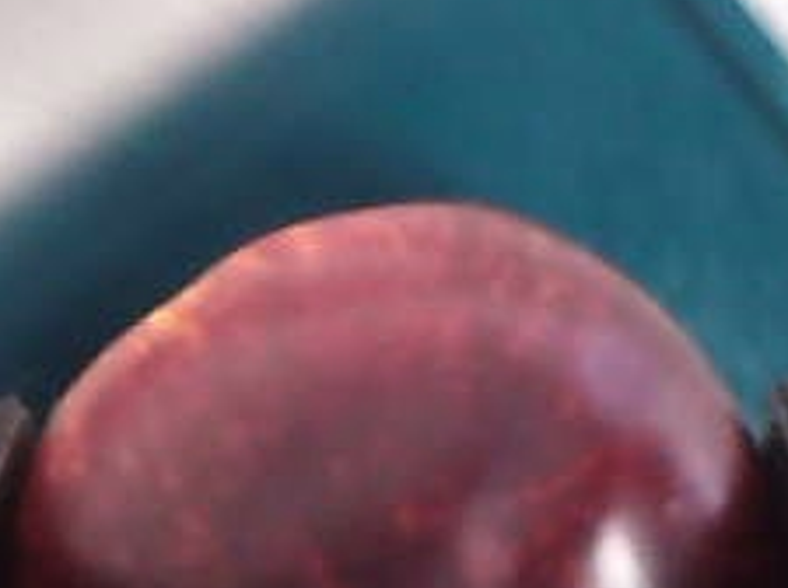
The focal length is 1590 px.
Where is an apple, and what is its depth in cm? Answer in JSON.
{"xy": [397, 582], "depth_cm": 9.5}
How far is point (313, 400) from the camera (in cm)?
10.1
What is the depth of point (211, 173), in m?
0.34
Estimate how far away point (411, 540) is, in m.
0.10
